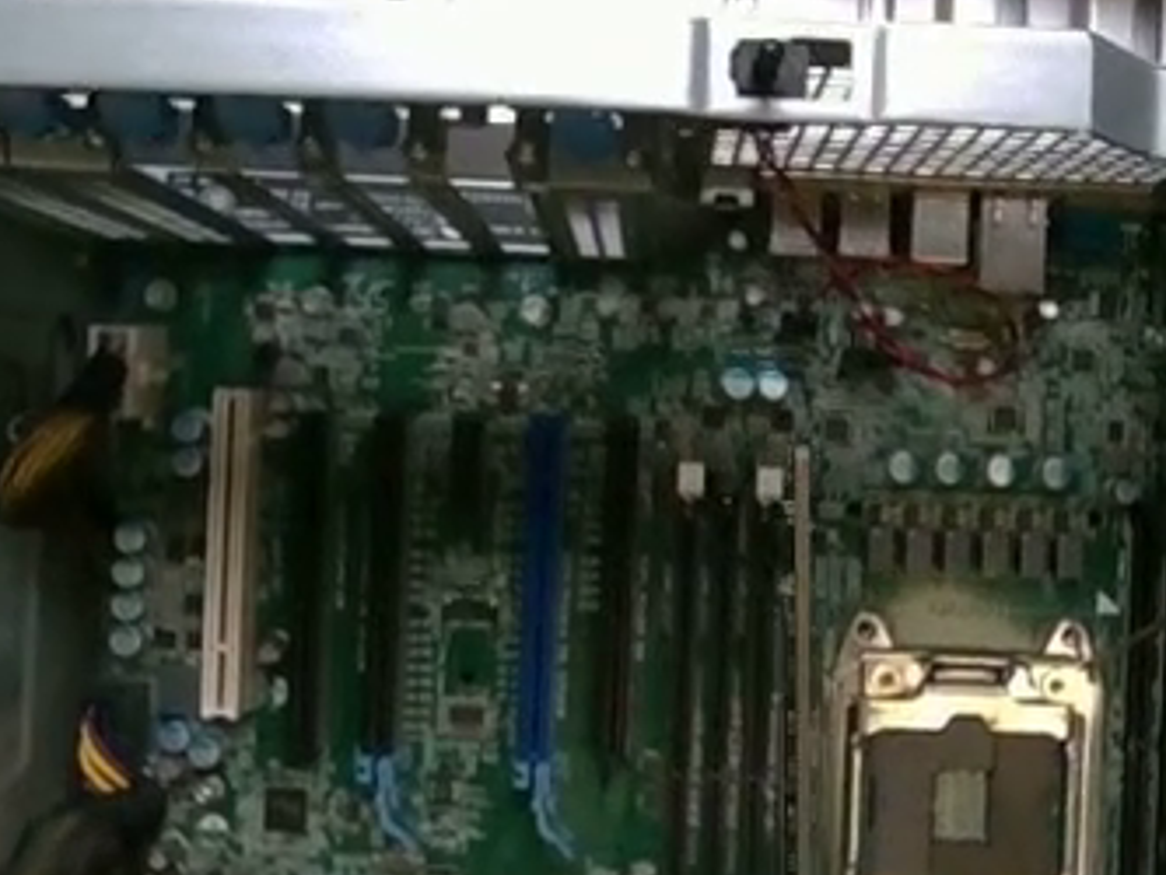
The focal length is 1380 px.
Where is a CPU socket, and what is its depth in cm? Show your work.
Position in the image: (971, 771)
Opposite edges: (841, 800), (1093, 809)
Size in pixels = √((1093 - 841)² + (809 - 800)²) = 252 px
Real size ≈ 6.9 cm
Depth = focal length · real size / size in pixels = 1380 · 6.9 / 252 = 37.8 cm
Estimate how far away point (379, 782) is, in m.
0.357
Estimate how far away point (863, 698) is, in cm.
37.4
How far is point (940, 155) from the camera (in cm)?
32.1
